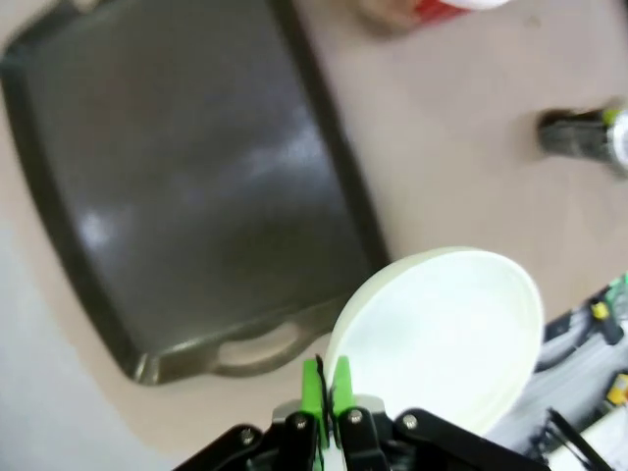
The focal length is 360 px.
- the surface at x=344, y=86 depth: 28.0 cm
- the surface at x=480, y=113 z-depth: 29.7 cm
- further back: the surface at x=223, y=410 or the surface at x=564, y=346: the surface at x=564, y=346
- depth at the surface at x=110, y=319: 30.4 cm
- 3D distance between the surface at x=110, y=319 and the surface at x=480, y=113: 40.7 cm
